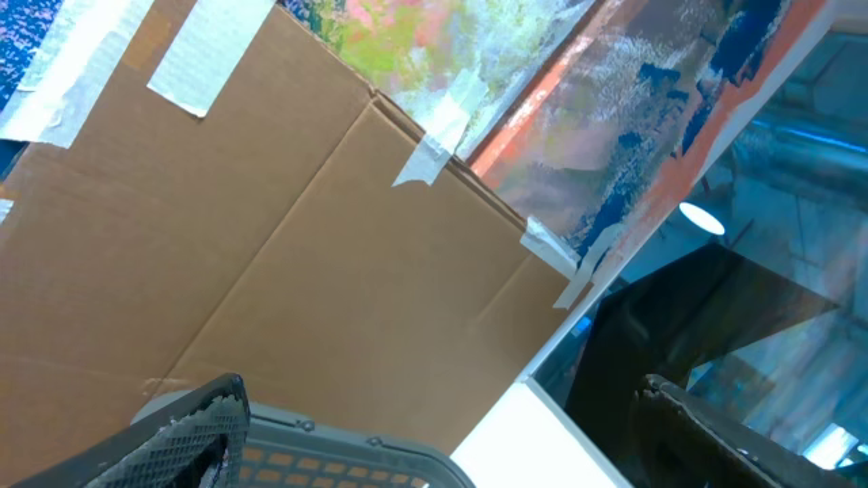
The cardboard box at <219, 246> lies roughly 43.3 cm from the fingertips.
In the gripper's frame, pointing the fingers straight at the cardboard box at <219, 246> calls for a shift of 23.0 cm to the left and 13.3 cm down.
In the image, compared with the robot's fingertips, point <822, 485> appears lower.
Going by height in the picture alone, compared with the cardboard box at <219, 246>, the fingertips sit lower.
